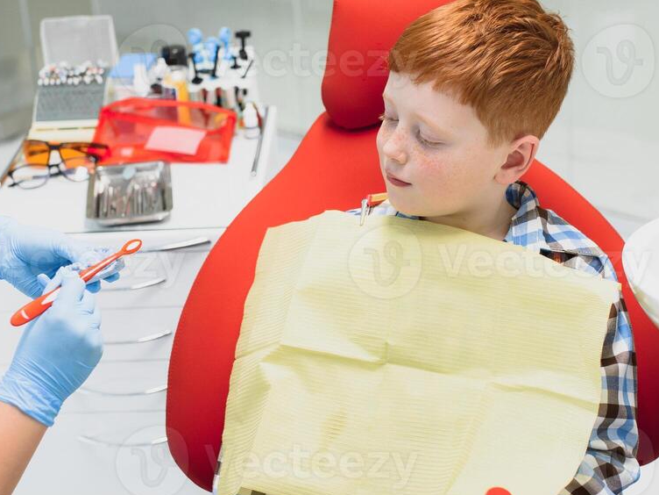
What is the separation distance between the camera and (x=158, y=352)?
6.19 feet

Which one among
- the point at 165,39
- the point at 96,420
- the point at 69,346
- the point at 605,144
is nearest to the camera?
the point at 69,346

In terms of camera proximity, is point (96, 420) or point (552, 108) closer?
point (552, 108)

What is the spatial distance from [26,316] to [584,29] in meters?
2.25

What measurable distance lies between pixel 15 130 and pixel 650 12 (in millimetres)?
2306

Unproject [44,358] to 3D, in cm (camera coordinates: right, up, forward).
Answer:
(-33, -13, 117)

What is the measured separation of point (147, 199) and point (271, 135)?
49 centimetres

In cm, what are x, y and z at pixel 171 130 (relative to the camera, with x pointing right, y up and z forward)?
(-33, 25, 218)

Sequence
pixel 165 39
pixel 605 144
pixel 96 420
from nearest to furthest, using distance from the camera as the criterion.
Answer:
1. pixel 96 420
2. pixel 605 144
3. pixel 165 39

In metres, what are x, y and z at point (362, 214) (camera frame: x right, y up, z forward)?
(0.04, 0.04, 1.45)

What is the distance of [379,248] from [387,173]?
0.11 meters

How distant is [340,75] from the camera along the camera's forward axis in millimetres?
1505

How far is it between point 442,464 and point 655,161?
6.88 ft

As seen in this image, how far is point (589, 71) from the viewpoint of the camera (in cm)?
314

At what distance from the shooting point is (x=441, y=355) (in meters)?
1.33

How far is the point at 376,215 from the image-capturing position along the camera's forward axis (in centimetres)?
143

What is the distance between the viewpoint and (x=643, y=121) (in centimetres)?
311

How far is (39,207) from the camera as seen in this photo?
6.31 feet

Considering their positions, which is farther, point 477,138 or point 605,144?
point 605,144

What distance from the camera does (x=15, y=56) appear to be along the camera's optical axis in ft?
12.6

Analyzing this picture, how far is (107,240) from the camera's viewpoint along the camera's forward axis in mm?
1801

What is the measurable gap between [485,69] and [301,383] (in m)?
0.45

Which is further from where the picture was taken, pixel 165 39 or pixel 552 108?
pixel 165 39
